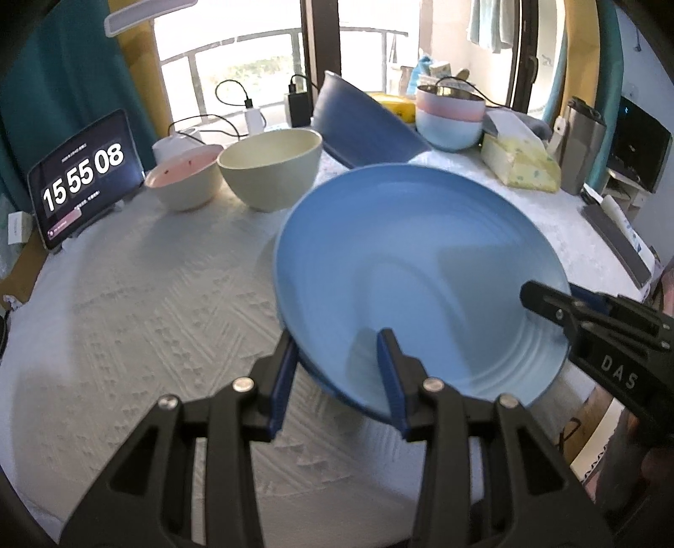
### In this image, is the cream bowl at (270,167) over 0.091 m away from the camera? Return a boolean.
true

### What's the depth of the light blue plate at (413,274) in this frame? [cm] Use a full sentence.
The light blue plate at (413,274) sits 15.7 cm from the camera.

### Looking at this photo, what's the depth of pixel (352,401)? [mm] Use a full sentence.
Measured from the camera, pixel (352,401) is 91 mm away.

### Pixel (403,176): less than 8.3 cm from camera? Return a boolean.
false

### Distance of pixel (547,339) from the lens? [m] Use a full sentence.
The distance from the camera to pixel (547,339) is 0.113 m.

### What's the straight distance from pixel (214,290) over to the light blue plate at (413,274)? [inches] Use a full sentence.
The segment joining pixel (214,290) and the light blue plate at (413,274) has a length of 6.4 in.

